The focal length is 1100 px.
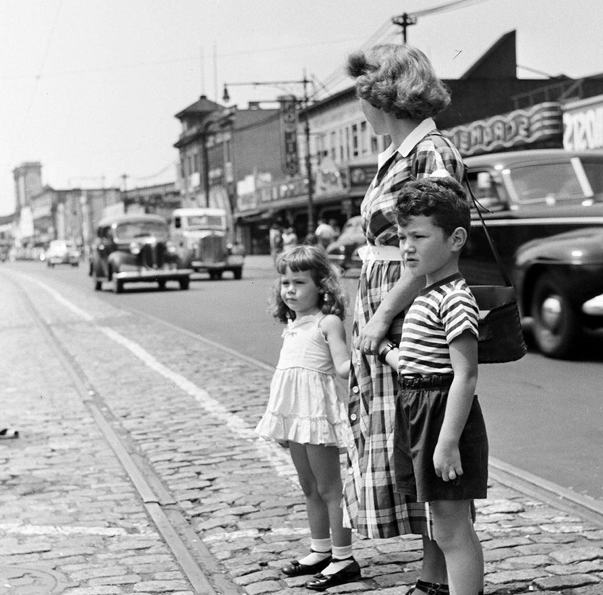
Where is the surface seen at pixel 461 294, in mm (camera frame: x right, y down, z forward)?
(449, -8, 3087)

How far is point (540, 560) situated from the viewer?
4154mm

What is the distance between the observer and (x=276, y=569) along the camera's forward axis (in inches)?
165

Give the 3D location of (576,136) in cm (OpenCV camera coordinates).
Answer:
(734, -431, 2931)

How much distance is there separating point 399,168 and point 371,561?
5.40 feet

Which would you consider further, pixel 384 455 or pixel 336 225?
pixel 336 225

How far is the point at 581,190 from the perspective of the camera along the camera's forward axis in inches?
461

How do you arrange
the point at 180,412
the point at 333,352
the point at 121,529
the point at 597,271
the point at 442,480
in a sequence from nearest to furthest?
the point at 442,480, the point at 333,352, the point at 121,529, the point at 180,412, the point at 597,271

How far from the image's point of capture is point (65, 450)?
664 centimetres

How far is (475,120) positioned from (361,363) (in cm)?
4595

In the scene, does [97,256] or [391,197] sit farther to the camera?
[97,256]

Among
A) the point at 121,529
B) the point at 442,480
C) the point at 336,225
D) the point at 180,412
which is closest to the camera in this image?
the point at 442,480

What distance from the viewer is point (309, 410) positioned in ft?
12.9

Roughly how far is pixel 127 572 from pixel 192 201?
74535mm

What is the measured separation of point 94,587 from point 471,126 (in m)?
32.8

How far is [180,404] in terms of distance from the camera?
326 inches

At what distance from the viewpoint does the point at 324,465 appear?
12.9ft

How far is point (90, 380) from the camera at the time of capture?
9.94m

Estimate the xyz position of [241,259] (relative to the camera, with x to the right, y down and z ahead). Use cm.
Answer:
(-189, -121, 3455)

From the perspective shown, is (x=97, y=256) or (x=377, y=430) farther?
(x=97, y=256)

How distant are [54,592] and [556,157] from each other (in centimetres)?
922

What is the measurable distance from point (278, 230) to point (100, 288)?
13.5 m

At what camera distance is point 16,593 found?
3.97m
